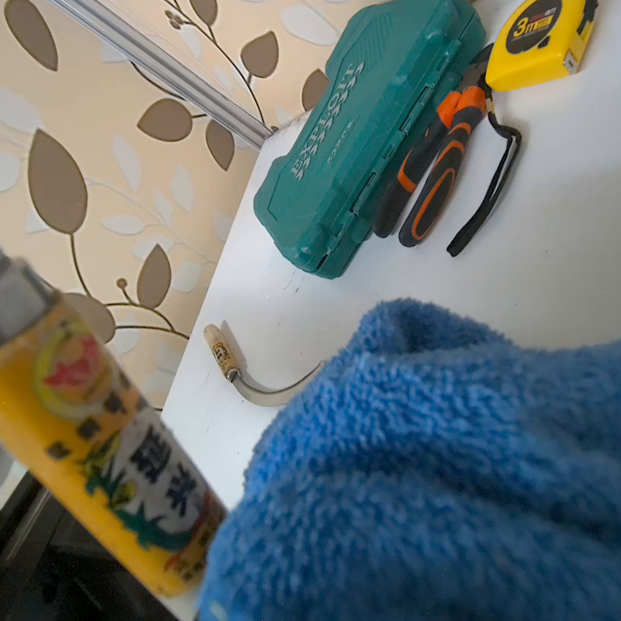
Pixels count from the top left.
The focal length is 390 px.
If the image were mirrored left to right before planning, on which side, left or right, would the yellow tape measure appear? Left
From the camera's perspective, if the gripper moves sideways to knock the yellow tape measure aside, is the gripper side closest to the yellow tape measure its right or left? Right
Which half of the frame is the better place to drop a tool that must not touch the part of the teal plastic case at pixel x=408, y=46, left or right? Left
